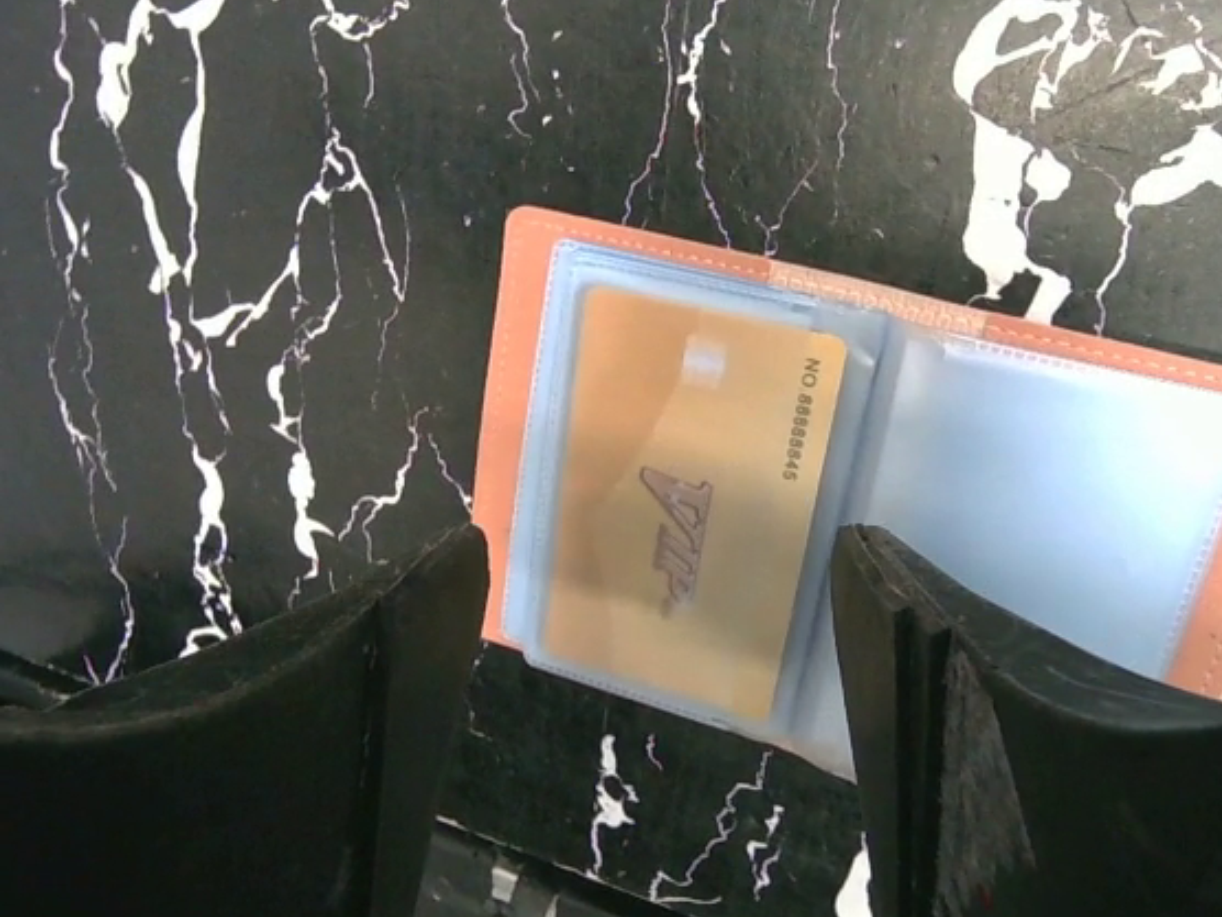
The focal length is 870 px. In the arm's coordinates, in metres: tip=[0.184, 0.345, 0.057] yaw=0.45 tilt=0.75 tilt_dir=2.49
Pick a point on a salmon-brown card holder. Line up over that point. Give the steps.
Salmon-brown card holder: pixel (700, 407)
Going straight down, the gripper lands at: (720, 494)
Gap right in the picture ≈ -0.005 m
Gap up in the picture ≈ 0.018 m
Picture right, in the arm's axes = (cos(yaw), sin(yaw)) = (cos(0.45), sin(0.45)) = (0.900, 0.435)
Picture up, in the arm's axes = (-sin(yaw), cos(yaw)) = (-0.435, 0.900)
Move = gap right * picture right + gap up * picture up = -0.005 * (0.900, 0.435) + 0.018 * (-0.435, 0.900) = (-0.012, 0.014) m
New position = tip + move = (0.184, 0.345) + (-0.012, 0.014) = (0.172, 0.359) m
Length of the move = sqrt((-0.012)^2 + 0.014^2) = 0.018 m
Already lined up (within 0.02 m)? 0.018 < 0.02, so yes
